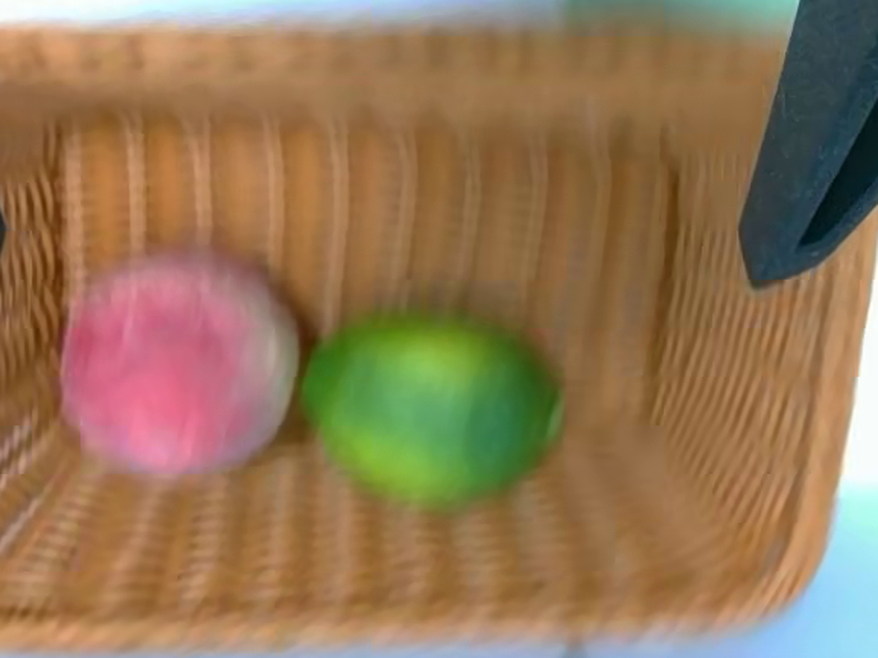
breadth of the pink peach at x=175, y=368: 7.3 centimeters
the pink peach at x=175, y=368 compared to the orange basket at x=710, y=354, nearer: the pink peach
